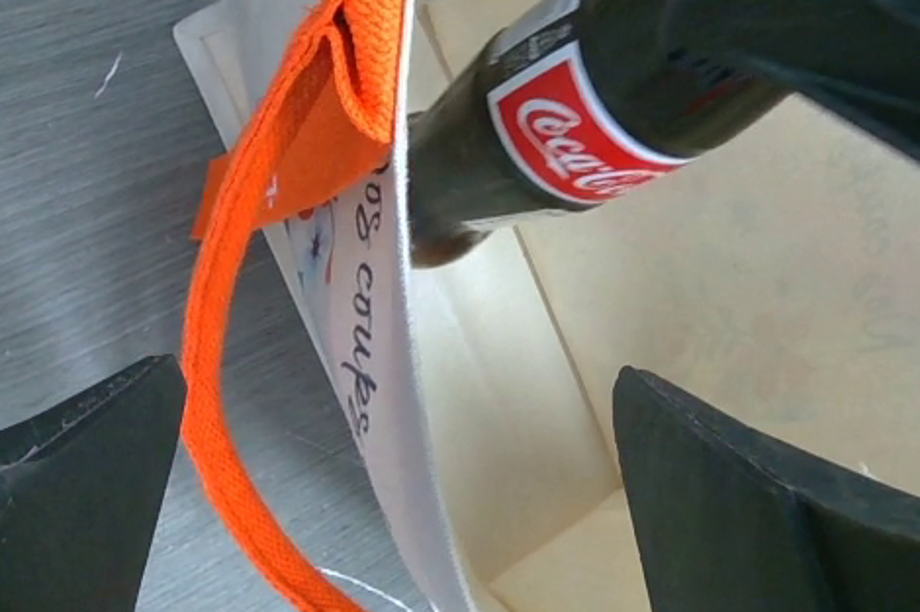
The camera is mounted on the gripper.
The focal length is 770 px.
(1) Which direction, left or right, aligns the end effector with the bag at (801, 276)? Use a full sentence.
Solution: To reach the bag at (801, 276), the hand has to go right.
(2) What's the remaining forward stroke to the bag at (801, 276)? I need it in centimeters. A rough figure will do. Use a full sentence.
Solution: The along-axis distance from the fingertips to the bag at (801, 276) works out to 12 cm.
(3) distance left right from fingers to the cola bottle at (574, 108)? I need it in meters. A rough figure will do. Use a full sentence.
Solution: The TCP must translate sideways to align with the cola bottle at (574, 108), by 0.04 m right.
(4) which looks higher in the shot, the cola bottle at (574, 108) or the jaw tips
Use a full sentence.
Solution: In the shot, the cola bottle at (574, 108) appears higher than the jaw tips.
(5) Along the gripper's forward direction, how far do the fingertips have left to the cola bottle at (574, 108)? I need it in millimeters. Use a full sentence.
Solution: Looking down the gripper's axis, the fingertips are behind the cola bottle at (574, 108) by 72 mm.
